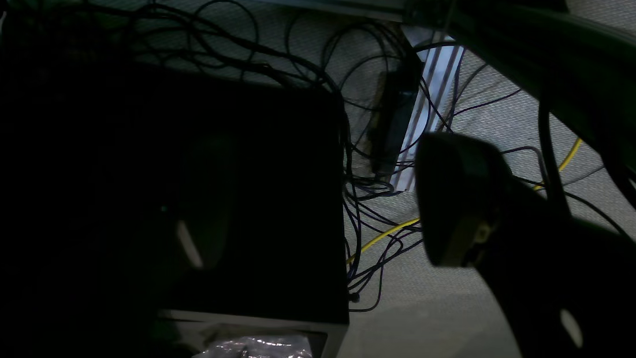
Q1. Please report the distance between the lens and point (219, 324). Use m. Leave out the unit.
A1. 0.250

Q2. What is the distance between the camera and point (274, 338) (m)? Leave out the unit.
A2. 0.256

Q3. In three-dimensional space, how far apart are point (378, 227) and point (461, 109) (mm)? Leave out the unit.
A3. 316

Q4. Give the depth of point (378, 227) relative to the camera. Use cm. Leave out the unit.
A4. 73.3

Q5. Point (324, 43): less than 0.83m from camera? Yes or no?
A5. Yes.

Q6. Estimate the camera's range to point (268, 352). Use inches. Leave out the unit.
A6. 10.4

